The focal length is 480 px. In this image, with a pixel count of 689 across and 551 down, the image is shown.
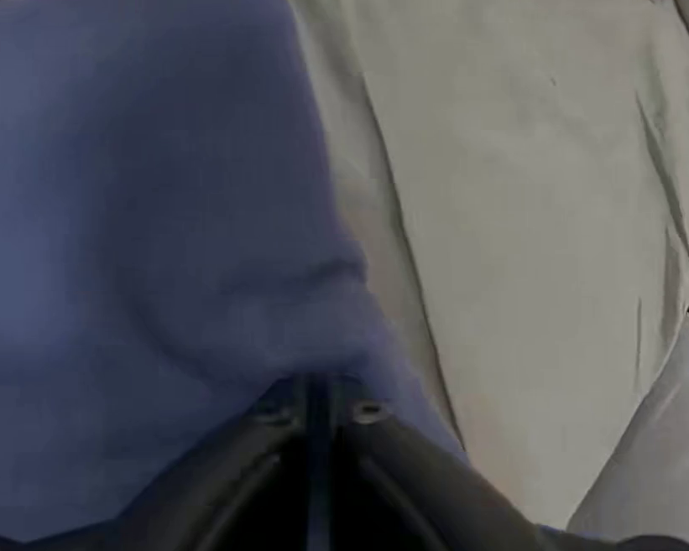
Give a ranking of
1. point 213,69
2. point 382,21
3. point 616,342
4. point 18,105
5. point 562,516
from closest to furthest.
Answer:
point 18,105 < point 213,69 < point 382,21 < point 562,516 < point 616,342

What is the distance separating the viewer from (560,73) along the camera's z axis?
0.227 meters

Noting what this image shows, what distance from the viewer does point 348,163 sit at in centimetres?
15.4

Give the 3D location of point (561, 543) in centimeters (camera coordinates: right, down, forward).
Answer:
(3.3, 4.3, 6.3)

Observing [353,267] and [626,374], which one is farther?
[626,374]

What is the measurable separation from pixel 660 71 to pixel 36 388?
434 mm

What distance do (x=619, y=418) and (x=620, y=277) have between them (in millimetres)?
73

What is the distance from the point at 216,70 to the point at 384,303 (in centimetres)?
9.0

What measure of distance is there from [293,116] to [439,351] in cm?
9.2

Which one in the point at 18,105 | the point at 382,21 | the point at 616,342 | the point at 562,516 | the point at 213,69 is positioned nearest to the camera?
the point at 18,105

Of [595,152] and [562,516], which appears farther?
[595,152]

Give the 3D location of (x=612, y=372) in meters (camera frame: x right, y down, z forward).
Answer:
(0.132, 0.053, 0.214)

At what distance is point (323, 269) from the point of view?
0.441 ft

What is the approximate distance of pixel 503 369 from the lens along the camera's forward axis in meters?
0.176

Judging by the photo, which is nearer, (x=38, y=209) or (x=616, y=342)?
(x=38, y=209)

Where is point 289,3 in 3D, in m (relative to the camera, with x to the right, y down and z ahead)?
(-0.019, -0.095, 0.148)

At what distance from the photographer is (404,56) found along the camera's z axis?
0.172 m

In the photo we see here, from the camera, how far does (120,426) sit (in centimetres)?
10.7

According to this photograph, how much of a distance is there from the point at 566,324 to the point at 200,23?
0.188 m

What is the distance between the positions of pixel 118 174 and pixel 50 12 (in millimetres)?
54

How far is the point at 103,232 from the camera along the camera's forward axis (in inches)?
4.38

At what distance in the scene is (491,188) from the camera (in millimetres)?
185

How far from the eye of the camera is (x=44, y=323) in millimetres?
101
